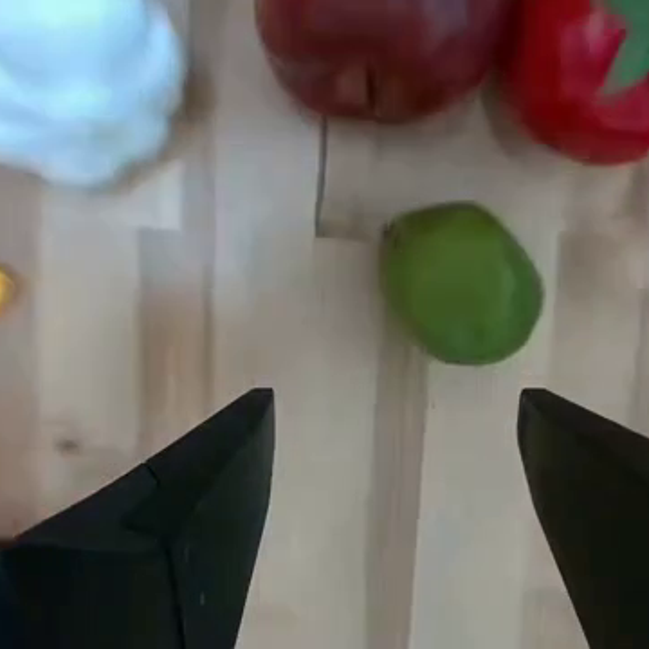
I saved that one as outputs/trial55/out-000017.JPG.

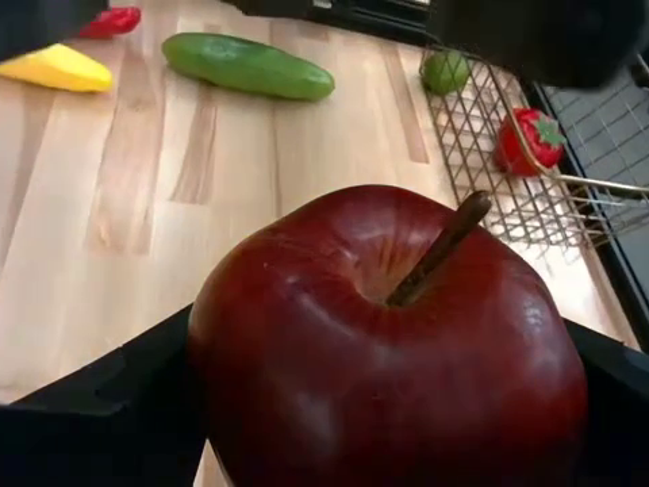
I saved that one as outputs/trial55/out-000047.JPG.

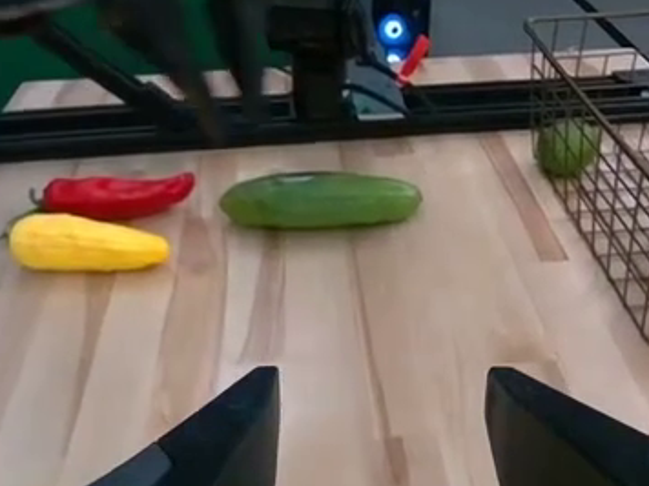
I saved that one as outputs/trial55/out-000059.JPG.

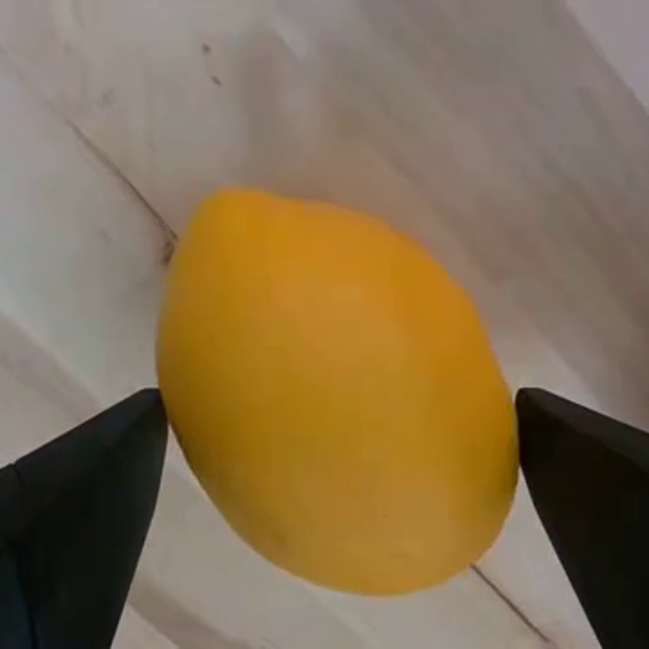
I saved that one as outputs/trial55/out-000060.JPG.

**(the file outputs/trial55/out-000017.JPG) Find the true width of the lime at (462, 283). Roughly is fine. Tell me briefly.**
Maybe 4 cm.

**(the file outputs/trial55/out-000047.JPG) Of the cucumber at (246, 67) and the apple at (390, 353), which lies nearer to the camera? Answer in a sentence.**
The apple is the nearer one.

